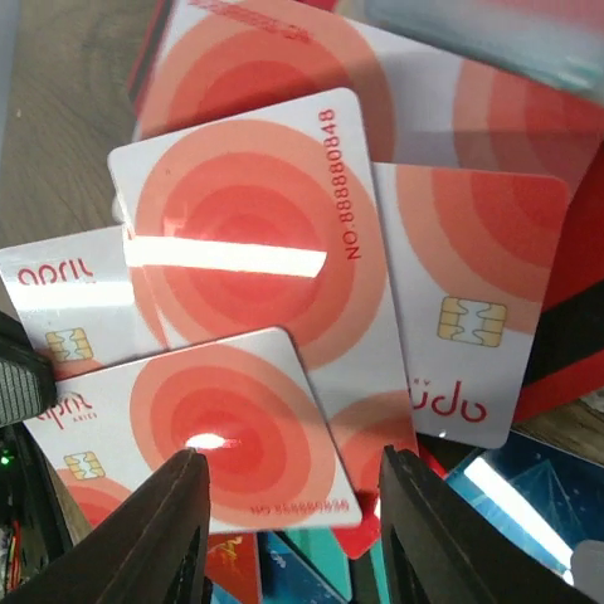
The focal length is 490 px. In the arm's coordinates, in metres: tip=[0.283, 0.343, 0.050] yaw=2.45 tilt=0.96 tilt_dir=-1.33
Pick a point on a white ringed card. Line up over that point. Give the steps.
White ringed card: pixel (219, 422)
Going straight down, the gripper lands at: (362, 462)
Error right in the image ≈ -0.030 m
Error up in the image ≈ 0.006 m
Image right, in the arm's axes = (cos(yaw), sin(yaw)) = (cos(2.45), sin(2.45)) = (-0.770, 0.638)
Image up, in the arm's axes = (-sin(yaw), cos(yaw)) = (-0.638, -0.770)
Move = error right × image right + error up × image up = -0.030 × (-0.770, 0.638) + 0.006 × (-0.638, -0.770) = (0.019, -0.024) m
Target = tip + move = (0.283, 0.343) + (0.019, -0.024) = (0.302, 0.319) m
Distance to move = √(0.019² + (-0.024)²) = 0.031 m
Lined up to begin with (within 0.02 m)? 0.031 ≥ 0.02, so no
